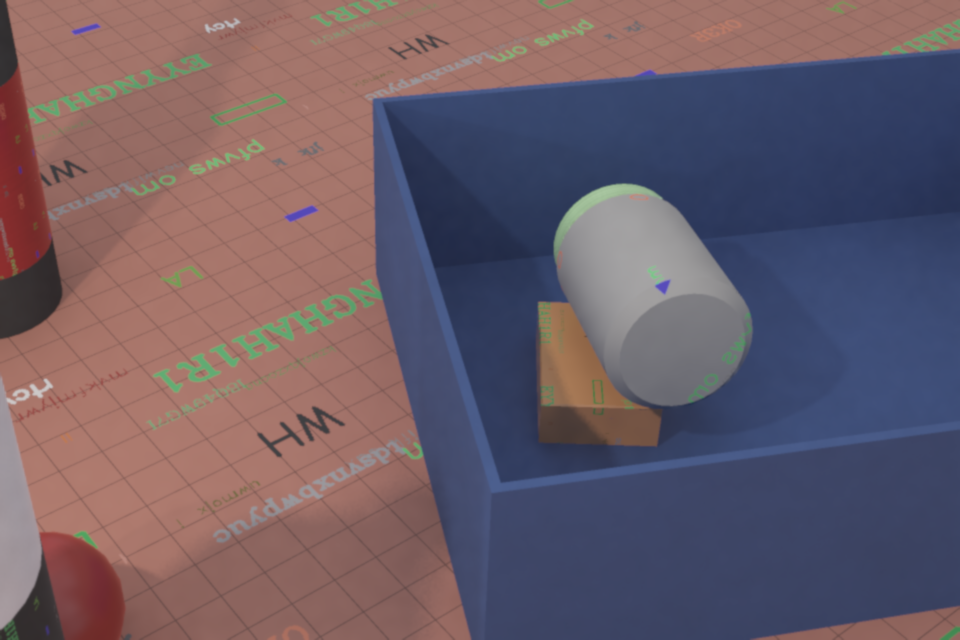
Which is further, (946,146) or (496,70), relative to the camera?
(496,70)

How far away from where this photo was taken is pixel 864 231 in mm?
909

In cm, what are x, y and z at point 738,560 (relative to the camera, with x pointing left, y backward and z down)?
(-11.1, -62.5, 10.3)

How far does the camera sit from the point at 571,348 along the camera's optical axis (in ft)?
2.530

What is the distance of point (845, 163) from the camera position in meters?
0.884

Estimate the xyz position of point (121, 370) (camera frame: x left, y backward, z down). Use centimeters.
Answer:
(19.6, -79.3, 2.8)

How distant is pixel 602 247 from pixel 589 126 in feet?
0.417

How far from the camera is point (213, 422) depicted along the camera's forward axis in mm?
764

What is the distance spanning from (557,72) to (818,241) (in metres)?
0.256

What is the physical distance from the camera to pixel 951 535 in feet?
2.119

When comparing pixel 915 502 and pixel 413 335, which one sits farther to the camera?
pixel 413 335

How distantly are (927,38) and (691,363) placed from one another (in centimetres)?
53.5

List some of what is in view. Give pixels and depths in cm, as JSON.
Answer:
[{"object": "jar", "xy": [650, 298], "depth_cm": 67.7}]

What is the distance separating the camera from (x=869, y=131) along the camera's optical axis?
87.2 centimetres

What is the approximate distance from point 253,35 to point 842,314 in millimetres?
496

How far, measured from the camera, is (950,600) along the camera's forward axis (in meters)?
0.678

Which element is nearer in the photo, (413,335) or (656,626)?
(656,626)

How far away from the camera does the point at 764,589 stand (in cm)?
64.2
